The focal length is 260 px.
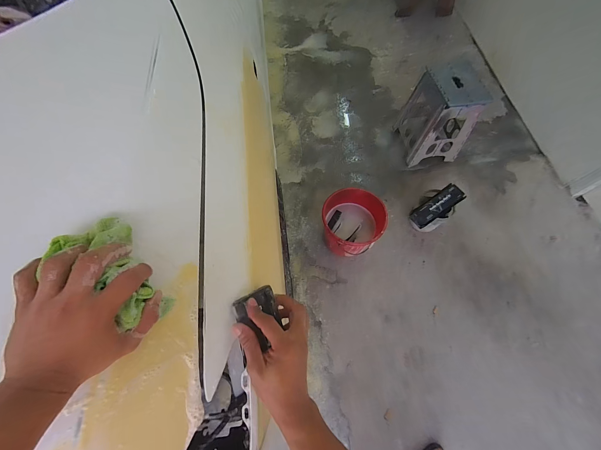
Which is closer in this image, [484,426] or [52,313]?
[52,313]

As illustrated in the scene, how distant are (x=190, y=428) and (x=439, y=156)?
1.70m

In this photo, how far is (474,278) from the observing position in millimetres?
1228

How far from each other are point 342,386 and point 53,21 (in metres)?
1.25

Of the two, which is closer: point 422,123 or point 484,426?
point 484,426

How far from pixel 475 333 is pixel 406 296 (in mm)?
338

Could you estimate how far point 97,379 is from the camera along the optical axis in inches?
10.88

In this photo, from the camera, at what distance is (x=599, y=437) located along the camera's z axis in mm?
956

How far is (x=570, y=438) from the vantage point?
970 mm

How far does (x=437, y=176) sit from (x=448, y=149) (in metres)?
0.16

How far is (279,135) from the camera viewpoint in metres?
1.60

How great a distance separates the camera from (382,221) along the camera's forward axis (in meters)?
1.10

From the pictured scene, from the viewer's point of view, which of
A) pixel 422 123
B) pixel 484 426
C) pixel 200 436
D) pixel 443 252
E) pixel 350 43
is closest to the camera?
pixel 200 436

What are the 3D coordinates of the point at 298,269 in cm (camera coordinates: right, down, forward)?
(-0.5, 21.0, 122.6)

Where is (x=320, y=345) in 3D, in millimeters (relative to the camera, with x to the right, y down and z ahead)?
(87, 508, 1092)

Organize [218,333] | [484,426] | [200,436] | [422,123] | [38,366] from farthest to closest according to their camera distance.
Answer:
[422,123], [484,426], [200,436], [218,333], [38,366]

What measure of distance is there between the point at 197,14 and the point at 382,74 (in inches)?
74.33

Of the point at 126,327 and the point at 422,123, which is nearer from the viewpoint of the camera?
the point at 126,327

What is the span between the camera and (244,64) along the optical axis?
1.733 feet

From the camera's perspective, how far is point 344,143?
157.5cm

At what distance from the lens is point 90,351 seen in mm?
245

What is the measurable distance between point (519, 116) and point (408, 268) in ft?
5.31

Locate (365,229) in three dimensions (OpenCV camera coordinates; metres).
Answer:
(0.283, 0.020, 1.119)
